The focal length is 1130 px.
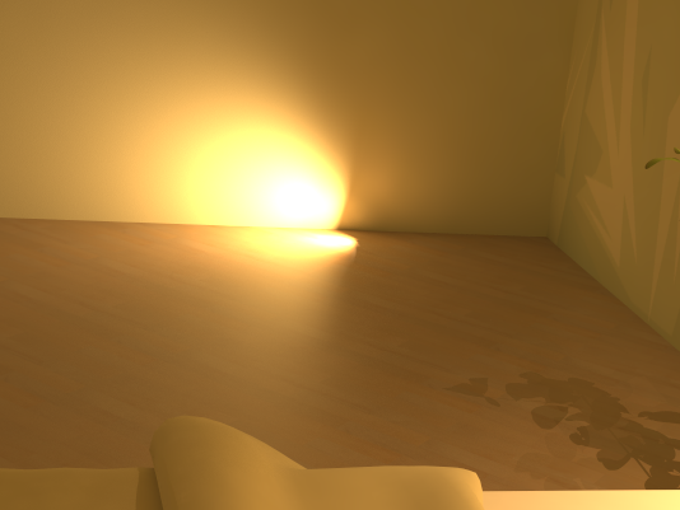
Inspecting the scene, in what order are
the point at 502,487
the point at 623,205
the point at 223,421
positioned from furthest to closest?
1. the point at 623,205
2. the point at 223,421
3. the point at 502,487

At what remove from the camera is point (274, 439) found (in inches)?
106

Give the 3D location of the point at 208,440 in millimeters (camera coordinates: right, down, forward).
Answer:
(-186, 262, 1599)

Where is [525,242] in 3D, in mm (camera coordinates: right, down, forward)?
(753, -52, 4579)

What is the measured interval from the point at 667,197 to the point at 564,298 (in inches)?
20.9

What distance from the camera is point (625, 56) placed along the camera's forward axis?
3.95 meters

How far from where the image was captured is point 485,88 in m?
4.46

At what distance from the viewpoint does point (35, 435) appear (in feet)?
8.60

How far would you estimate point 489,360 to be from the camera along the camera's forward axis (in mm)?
3299

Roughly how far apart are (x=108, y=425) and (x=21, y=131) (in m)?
1.87

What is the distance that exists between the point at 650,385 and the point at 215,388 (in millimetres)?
1232

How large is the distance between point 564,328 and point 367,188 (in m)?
1.19

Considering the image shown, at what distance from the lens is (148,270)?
3845 millimetres

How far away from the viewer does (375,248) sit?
4318 millimetres

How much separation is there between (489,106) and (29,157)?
179cm

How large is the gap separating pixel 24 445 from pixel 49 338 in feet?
2.16

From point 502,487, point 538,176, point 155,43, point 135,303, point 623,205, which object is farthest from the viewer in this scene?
point 538,176

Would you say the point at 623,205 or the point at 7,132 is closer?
the point at 623,205

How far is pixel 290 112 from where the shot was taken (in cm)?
436

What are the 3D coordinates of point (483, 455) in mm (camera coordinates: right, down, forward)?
(342, 481, 2702)

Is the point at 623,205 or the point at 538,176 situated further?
the point at 538,176

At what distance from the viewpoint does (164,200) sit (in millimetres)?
4392

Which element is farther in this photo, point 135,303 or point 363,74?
point 363,74
